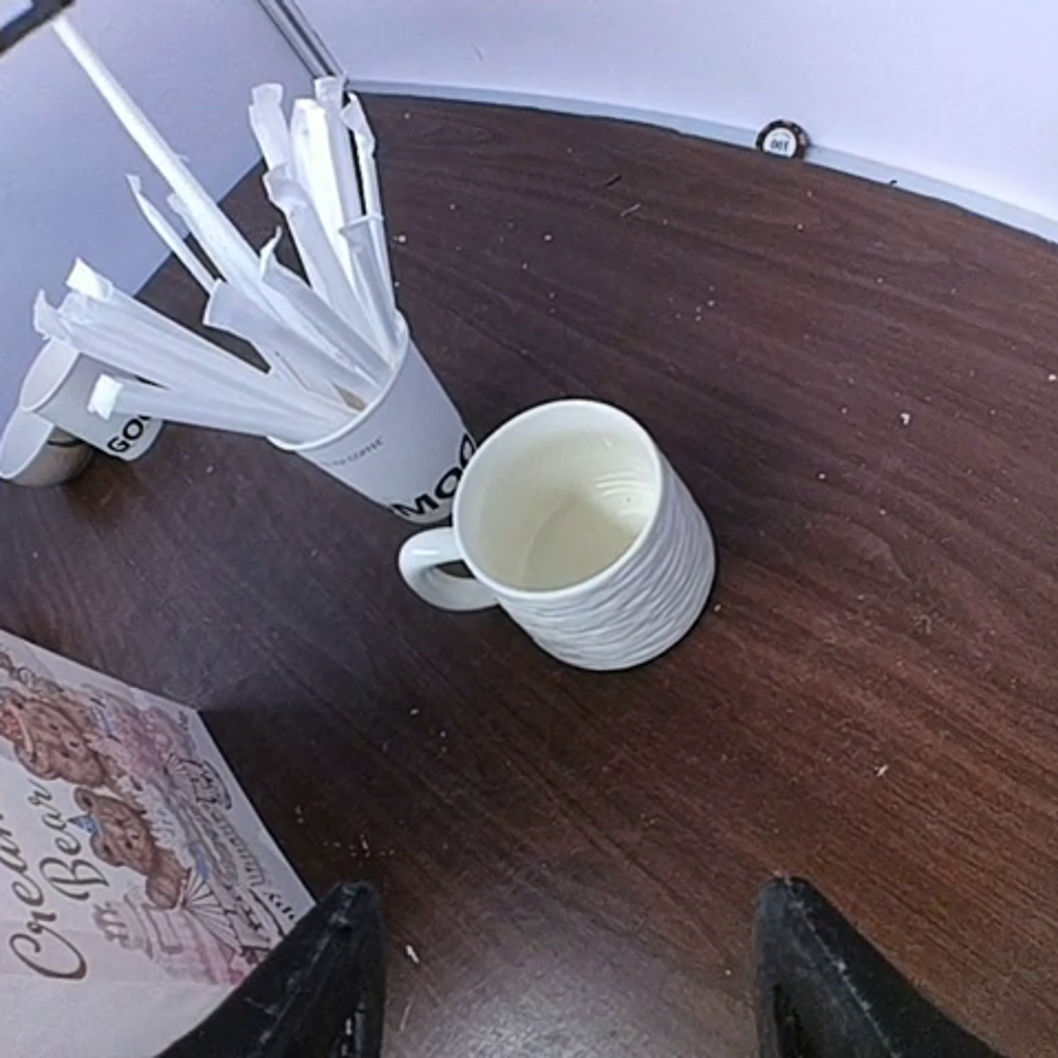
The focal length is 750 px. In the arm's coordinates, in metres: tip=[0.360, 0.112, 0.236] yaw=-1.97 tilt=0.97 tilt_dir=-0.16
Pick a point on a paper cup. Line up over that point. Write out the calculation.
Paper cup: at (404, 450)
Going straight down, the gripper lands at: (749, 907)
Gap right in the image ≈ -0.133 m
Gap up in the image ≈ 0.211 m
Image right, in the arm's axes = (cos(yaw), sin(yaw)) = (cos(-1.97), sin(-1.97)) = (-0.389, -0.921)
Image up, in the arm's axes = (-sin(yaw), cos(yaw)) = (0.921, -0.389)
Move = gap right × image right + gap up × image up = -0.133 × (-0.389, -0.921) + 0.211 × (0.921, -0.389) = (0.246, 0.040) m
Target = tip + move = (0.360, 0.112) + (0.246, 0.040) = (0.606, 0.152) m
Length of the move = √(0.246² + 0.040²) = 0.249 m
Lined up already (within 0.02 m)? 0.249 ≥ 0.02, so no
